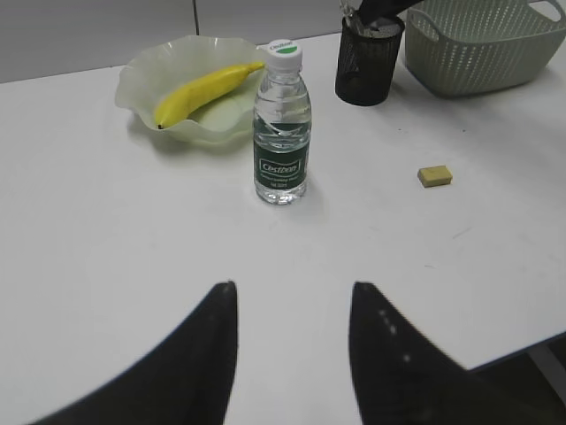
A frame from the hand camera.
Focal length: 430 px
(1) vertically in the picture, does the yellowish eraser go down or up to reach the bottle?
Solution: Up.
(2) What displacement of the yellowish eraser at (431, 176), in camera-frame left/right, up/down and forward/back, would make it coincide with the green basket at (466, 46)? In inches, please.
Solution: 2.4 in right; 6.5 in up; 2.1 in forward.
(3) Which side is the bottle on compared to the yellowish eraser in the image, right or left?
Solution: Left.
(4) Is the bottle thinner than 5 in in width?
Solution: Yep.
